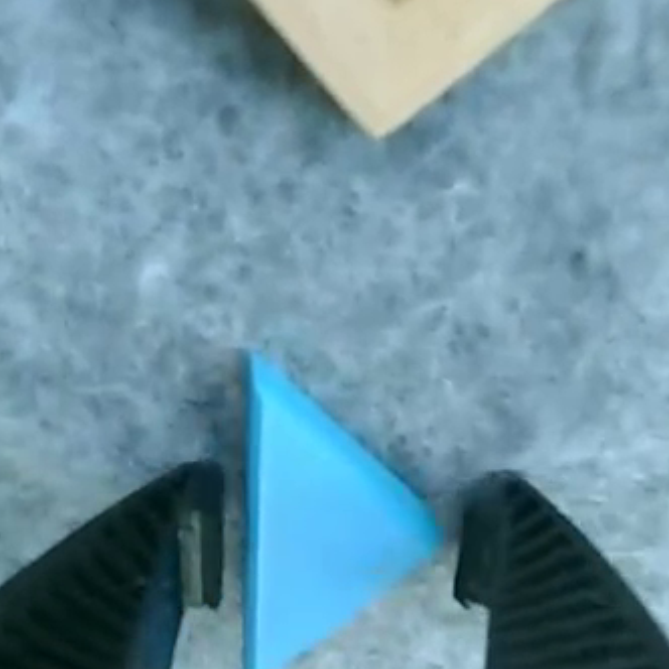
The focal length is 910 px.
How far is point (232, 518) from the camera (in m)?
0.117
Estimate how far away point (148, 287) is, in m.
0.106
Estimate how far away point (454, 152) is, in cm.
9.9
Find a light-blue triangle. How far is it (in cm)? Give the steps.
Position in the image: (341, 528)
Opposite edges: (246, 519), (435, 523)
Size in pixels = sqrt((435 - 246)**2 + (523 - 519)**2) = 189 px
Physical size ~ 2.4 cm
Distance = focal length * physical size / size in pixels = 910 * 2.4 / 189 = 11.6 cm
